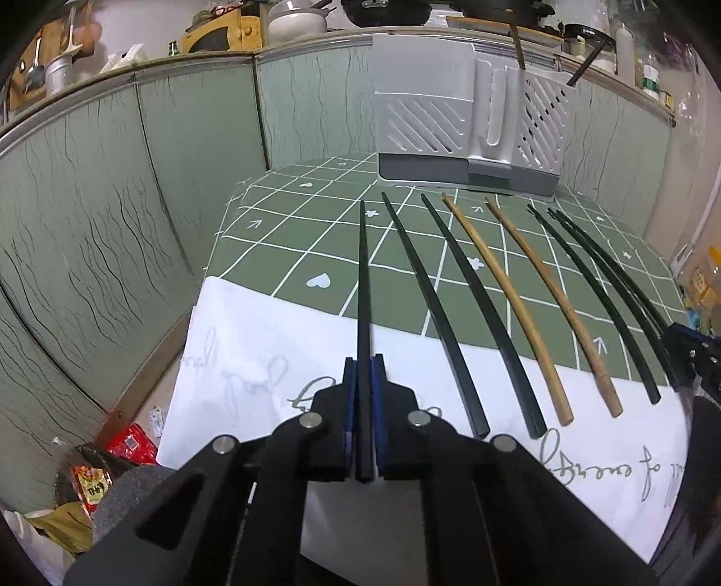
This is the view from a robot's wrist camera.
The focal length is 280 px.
Prompt: What depth does the camera see the spot at pixel (541, 222) at in cm? A rough figure will do. Number only.
Response: 24

Prompt: I'm trying to figure out if the green checked tablecloth at (288, 234) or the spot at pixel (133, 288) is closer to the camera. Which?
Response: green checked tablecloth at (288, 234)

Prompt: Which one is more in the foreground, the spot at pixel (499, 309) or the spot at pixel (540, 158)?
Response: spot at pixel (499, 309)

